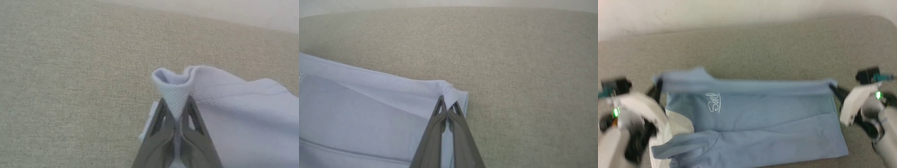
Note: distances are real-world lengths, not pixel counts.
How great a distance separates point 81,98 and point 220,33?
218 millimetres

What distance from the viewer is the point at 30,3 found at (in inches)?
12.19

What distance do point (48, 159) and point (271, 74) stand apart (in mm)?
271

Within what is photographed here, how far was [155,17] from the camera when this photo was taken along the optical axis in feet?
1.075

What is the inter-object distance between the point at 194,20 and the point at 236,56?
0.092 meters

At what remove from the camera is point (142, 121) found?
22.3cm

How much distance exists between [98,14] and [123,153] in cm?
19.8

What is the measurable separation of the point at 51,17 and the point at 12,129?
0.153 metres

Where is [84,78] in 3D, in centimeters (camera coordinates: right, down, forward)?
(-6.8, -0.6, 24.5)

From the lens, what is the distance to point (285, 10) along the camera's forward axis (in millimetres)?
446

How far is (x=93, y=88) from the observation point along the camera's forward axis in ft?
0.783

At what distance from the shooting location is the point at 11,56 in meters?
0.251

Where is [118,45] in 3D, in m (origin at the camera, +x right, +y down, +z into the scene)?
(-0.037, -0.048, 0.279)

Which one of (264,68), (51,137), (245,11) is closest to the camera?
(51,137)

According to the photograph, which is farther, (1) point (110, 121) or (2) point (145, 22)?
(2) point (145, 22)

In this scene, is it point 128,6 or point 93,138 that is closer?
point 93,138

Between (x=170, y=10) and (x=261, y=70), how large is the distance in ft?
0.865

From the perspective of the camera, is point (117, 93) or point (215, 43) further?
point (215, 43)

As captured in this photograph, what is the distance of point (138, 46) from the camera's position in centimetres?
28.2

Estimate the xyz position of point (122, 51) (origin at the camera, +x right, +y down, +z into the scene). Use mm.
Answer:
(-32, -40, 274)

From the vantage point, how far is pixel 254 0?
43.4 cm

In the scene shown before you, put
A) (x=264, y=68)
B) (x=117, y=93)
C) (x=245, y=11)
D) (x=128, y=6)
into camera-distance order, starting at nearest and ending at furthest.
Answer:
(x=117, y=93)
(x=264, y=68)
(x=128, y=6)
(x=245, y=11)

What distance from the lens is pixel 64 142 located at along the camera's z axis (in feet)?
0.669
